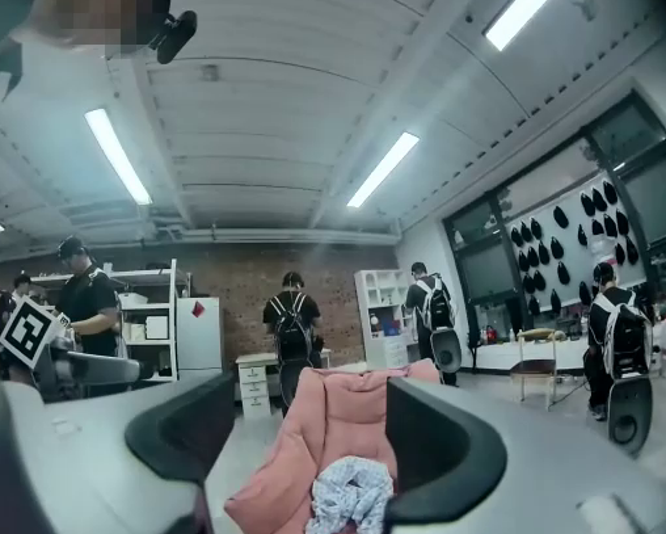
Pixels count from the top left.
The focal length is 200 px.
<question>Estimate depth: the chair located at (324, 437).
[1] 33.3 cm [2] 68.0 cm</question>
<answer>[2]</answer>
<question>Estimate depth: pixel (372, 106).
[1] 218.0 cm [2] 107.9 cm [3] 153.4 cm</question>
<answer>[3]</answer>
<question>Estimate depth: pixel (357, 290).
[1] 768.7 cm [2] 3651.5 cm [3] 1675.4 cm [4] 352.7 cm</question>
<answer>[4]</answer>
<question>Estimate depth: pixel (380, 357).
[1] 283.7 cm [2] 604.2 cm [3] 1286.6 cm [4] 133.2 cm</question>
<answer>[1]</answer>
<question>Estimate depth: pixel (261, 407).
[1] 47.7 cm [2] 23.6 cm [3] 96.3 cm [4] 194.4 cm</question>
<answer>[4]</answer>
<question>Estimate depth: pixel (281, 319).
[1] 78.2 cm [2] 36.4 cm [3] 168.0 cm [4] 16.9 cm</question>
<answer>[3]</answer>
